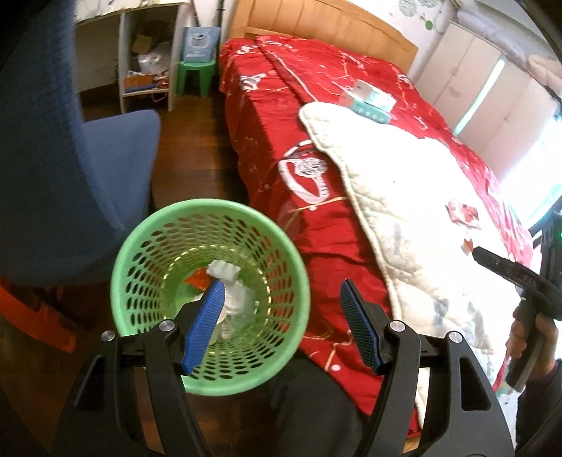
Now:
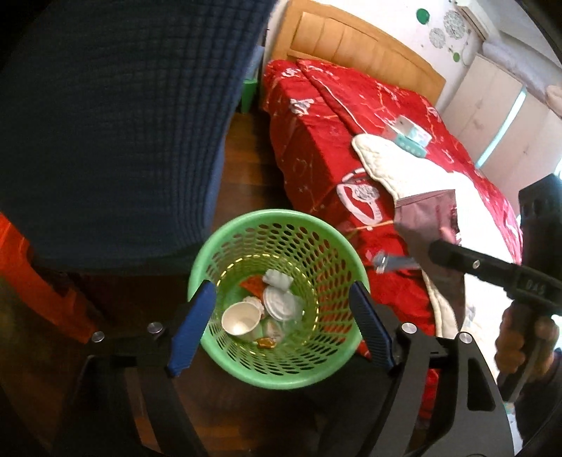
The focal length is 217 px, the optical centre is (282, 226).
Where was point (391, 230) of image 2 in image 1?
[339, 208]
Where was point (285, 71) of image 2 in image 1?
[240, 49]
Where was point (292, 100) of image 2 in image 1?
[242, 77]
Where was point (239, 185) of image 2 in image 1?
[197, 171]
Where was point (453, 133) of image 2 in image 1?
[428, 100]
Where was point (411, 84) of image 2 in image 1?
[380, 52]
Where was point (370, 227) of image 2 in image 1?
[313, 207]
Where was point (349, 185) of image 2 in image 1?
[292, 160]
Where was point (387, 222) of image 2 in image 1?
[334, 199]
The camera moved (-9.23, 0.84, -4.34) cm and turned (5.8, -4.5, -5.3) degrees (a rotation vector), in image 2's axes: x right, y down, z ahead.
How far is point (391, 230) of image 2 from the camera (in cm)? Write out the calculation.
Match in image 1: (339, 208)
Lens distortion: too large to triangulate
Depth ≈ 39.7 cm
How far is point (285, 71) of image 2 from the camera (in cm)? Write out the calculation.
Match in image 1: (240, 49)
Lens distortion: too large to triangulate
Depth ≈ 108.6 cm
